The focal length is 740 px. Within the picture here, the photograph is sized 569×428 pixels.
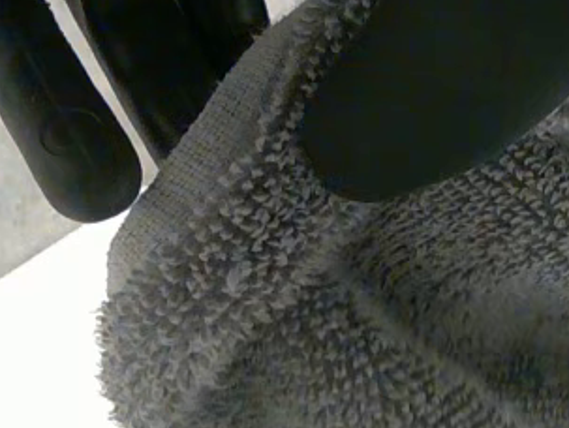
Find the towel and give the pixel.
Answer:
[476, 389]

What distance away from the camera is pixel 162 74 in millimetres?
137

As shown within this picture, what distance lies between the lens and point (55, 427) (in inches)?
15.83

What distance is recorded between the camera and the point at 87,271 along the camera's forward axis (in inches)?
23.79

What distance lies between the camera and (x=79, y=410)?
0.404m

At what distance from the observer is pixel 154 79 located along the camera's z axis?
0.137 meters

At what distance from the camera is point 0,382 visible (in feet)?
1.606

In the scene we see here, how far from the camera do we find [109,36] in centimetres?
13.7

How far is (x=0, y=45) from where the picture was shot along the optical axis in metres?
0.123
